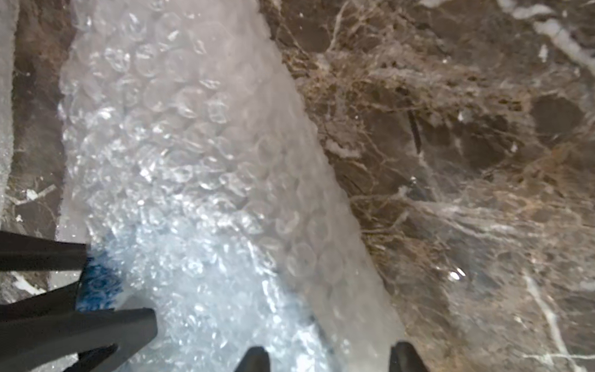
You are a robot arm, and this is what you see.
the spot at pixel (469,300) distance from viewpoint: 15 centimeters
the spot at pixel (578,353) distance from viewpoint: 14 centimeters
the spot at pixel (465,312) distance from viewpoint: 15 centimeters
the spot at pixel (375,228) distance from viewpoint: 16 centimeters
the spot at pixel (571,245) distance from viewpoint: 13 centimeters
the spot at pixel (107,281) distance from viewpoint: 17 centimeters
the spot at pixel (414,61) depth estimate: 14 centimeters
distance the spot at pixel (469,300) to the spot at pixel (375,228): 5 centimeters
